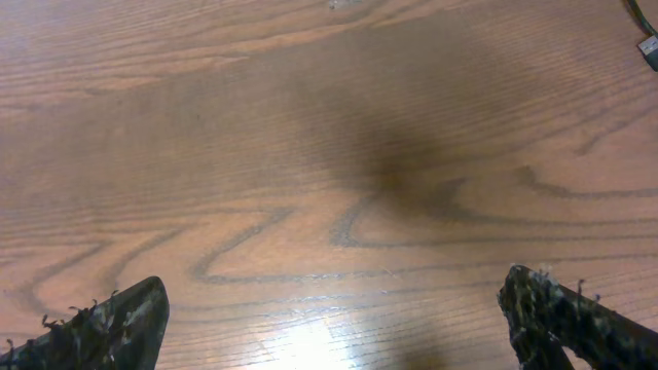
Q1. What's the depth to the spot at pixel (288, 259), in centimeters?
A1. Its depth is about 30.6 centimeters.

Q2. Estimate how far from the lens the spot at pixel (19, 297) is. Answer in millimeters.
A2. Around 341 millimeters.

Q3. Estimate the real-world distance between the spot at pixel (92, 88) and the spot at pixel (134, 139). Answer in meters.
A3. That's roughly 0.098 meters.

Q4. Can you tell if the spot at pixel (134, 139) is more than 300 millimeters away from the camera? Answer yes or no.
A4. yes

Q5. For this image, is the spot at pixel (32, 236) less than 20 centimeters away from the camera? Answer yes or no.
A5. no

